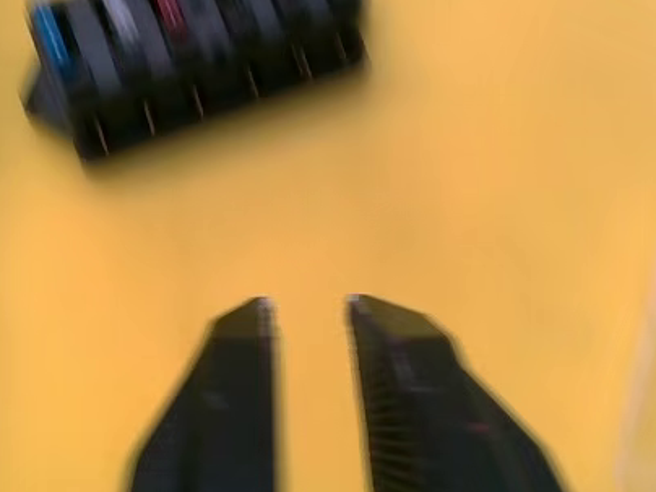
Depth check: which is nearer the camera, pixel (21, 96) or pixel (533, 483)?
pixel (533, 483)
distance camera pixel (466, 384)
Measure in inches.
2.9 in
Report the depth value at pixel (99, 159). Measure in inches.
7.0 in
Could you tell me how far apart pixel (129, 197) and pixel (309, 85) really are (inches)?
2.5 in
please estimate depth for pixel (309, 85)
Measure in inches.
7.5 in
How far into the scene is pixel (228, 153), counting from the camera (inches)?
7.4 in
Is pixel (129, 197) at less than 4 in from the camera? (Y/N)
N
